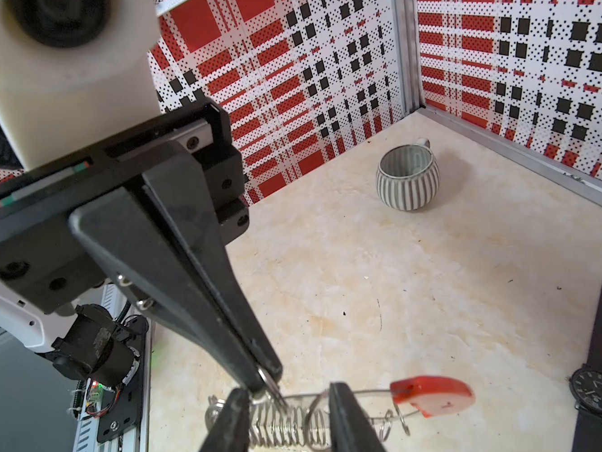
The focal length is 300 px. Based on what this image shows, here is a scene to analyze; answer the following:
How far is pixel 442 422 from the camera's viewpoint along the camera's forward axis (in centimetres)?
33.0

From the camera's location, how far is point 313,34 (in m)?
0.642

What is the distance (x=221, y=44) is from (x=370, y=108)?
0.383m

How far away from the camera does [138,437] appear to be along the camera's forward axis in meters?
0.425

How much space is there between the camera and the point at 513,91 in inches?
22.16

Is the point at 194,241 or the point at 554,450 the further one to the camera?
the point at 554,450

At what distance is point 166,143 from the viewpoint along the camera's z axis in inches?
4.65

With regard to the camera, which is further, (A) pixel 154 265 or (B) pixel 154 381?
(B) pixel 154 381

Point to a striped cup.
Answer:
[407, 176]

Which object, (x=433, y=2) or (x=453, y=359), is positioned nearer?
(x=453, y=359)

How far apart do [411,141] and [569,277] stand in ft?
1.245

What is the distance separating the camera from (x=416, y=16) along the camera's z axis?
0.674 m

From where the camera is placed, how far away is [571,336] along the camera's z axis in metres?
0.348

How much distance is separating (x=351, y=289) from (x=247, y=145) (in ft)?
1.359

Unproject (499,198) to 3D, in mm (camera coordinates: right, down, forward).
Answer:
(316, -40, 503)

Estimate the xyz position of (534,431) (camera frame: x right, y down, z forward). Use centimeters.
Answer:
(23.0, 19.0, 30.3)

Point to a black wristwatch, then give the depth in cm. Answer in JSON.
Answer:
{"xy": [599, 395], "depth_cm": 30.2}

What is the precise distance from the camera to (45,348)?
0.383 meters

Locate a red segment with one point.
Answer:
[430, 395]

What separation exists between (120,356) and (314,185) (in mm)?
485
